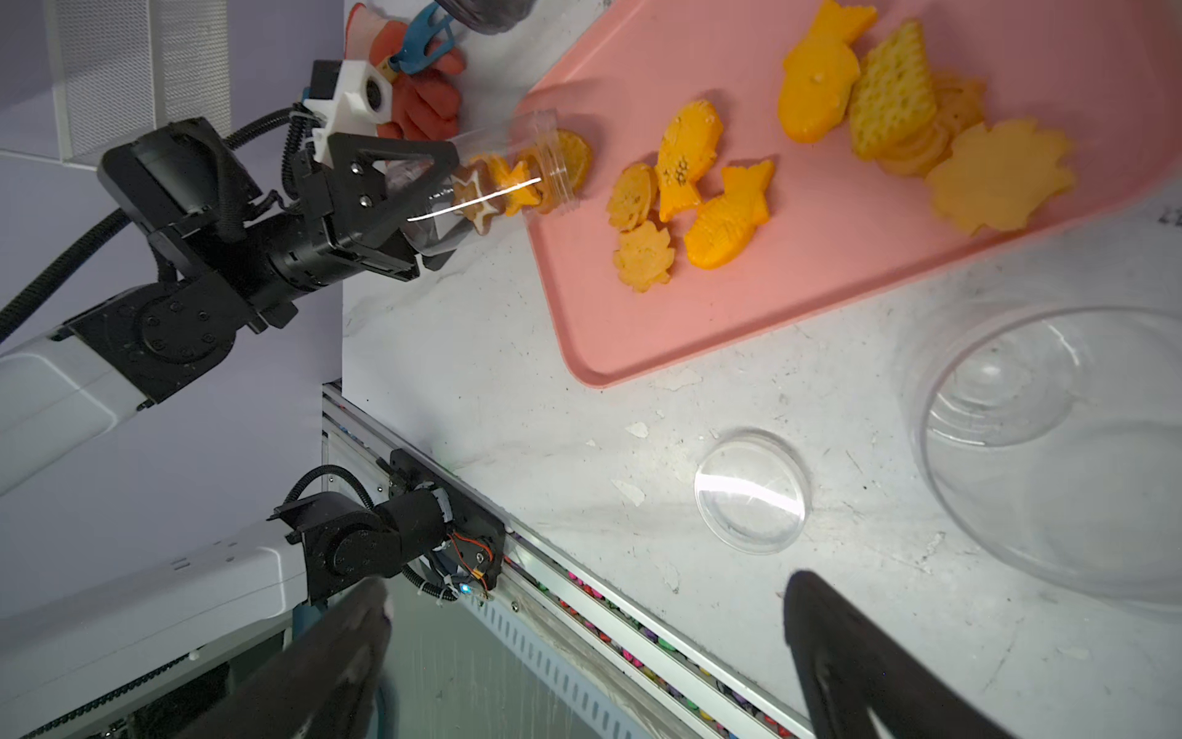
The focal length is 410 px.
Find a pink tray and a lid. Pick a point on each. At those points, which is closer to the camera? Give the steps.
Pink tray: at (831, 234), depth ≈ 21.9 cm
Lid: at (748, 481), depth ≈ 26.1 cm
Compare the depths: 21.9 < 26.1
Answer: pink tray
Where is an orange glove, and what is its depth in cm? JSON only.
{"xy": [425, 93], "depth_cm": 38.9}
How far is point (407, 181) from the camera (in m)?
0.270
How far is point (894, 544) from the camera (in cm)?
21.8
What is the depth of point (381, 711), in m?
0.605
